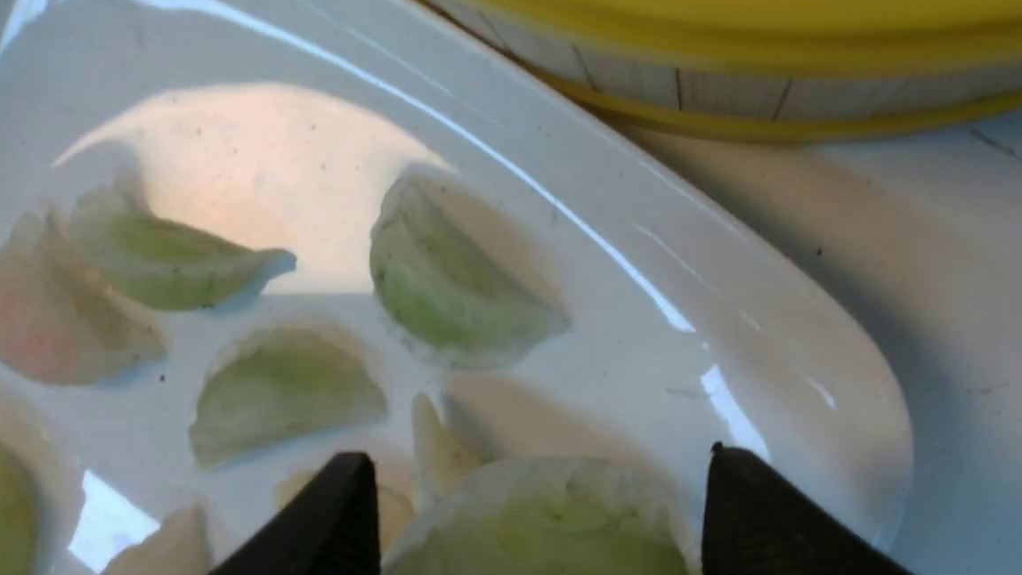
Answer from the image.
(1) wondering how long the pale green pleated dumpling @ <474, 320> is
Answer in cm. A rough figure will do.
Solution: 4cm
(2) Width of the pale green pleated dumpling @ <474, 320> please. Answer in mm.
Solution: 26mm
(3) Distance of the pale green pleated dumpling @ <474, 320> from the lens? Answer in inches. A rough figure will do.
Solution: 7in
